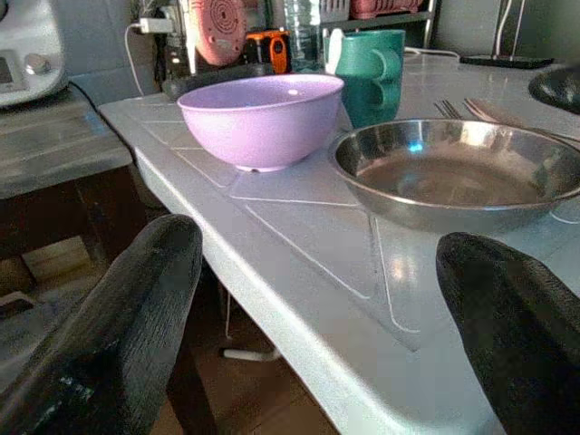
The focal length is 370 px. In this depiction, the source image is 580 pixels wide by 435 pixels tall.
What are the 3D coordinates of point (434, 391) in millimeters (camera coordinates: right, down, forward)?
(50, 62, 129)

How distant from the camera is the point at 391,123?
11.79 inches

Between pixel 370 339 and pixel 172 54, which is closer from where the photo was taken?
pixel 370 339

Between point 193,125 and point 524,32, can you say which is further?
point 524,32

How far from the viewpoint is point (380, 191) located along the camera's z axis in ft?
0.683

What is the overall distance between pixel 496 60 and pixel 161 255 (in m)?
0.834

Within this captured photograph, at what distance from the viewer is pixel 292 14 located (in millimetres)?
710

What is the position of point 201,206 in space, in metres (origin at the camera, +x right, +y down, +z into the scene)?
(-0.069, -0.008, 0.279)

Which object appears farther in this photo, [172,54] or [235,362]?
[235,362]

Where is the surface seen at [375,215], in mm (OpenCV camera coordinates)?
(54, -1, 240)

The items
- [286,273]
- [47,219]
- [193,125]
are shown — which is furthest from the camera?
[47,219]

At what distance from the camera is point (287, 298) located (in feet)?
0.597

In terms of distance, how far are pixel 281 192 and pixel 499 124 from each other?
17.1 cm

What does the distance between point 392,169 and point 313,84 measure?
13.0 centimetres

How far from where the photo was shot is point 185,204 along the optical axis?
0.292m

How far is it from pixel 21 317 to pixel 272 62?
772 mm

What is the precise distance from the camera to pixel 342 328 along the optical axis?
16.1cm

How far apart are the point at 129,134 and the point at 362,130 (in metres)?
0.322

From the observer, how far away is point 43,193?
0.379 metres

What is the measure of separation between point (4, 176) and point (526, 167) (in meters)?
0.460

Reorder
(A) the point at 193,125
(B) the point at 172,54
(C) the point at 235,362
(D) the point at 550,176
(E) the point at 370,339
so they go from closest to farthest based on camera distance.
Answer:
1. (E) the point at 370,339
2. (D) the point at 550,176
3. (A) the point at 193,125
4. (B) the point at 172,54
5. (C) the point at 235,362

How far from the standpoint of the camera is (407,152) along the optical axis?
11.73 inches

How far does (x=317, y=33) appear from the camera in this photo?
736 mm
